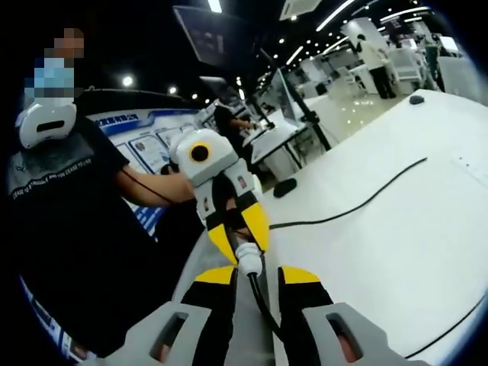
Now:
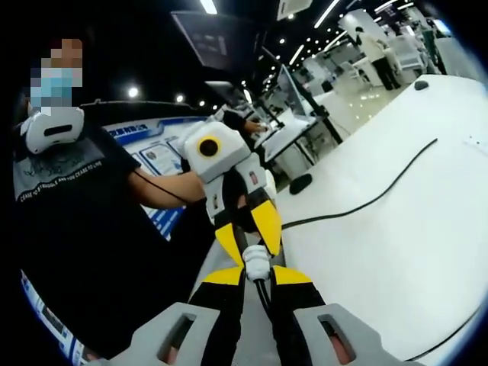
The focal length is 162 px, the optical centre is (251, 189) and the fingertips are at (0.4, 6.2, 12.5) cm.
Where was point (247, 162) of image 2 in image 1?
[235, 167]
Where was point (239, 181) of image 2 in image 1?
[227, 184]
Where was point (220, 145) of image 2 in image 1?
[211, 151]
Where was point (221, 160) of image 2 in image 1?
[211, 165]
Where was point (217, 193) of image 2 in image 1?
[207, 196]
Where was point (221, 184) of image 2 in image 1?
[210, 187]
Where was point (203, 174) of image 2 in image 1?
[194, 178]
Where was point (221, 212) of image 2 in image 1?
[212, 214]
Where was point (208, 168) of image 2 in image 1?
[198, 173]
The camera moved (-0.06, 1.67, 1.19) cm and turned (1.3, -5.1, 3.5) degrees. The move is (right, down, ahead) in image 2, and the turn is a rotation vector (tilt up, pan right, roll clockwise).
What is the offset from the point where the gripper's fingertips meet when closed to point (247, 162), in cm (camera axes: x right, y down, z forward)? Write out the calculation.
Same point in image 1: (235, 167)
Lens distortion: too large to triangulate
Depth by eye ≈ 20.2 cm
Right of the camera = (x − centre x) × depth ÷ focal length = (247 − 251) × 20.2 ÷ 162 = -0.5 cm
Down from the camera = (y − centre y) × depth ÷ focal length = (162 − 189) × 20.2 ÷ 162 = -3.4 cm
From the fingertips = (right, down, depth) − fingertips = (-0.5, -3.4, 20.2) − (0.4, 6.2, 12.5) = (-0.9, -9.6, 7.7) cm
Is that point where the fingertips would close? no
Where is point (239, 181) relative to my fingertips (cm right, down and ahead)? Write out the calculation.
Same point in image 1: (227, 184)
Lens distortion: small
Without the rotation = (227, 184) rotated by (-1.3, 5.1, -3.5) degrees = (241, 189)
Parallax in y = 189 − 181 = 8 px, too small to triangulate
Depth by eye ≈ 20.4 cm
Right of the camera = (x − centre x) × depth ÷ focal length = (239 − 251) × 20.4 ÷ 162 = -1.5 cm
Down from the camera = (y − centre y) × depth ÷ focal length = (181 − 189) × 20.4 ÷ 162 = -1.0 cm
From the fingertips = (right, down, depth) − fingertips = (-1.5, -1.0, 20.4) − (0.4, 6.2, 12.5) = (-1.9, -7.2, 7.9) cm
Is that point where the fingertips would close? no
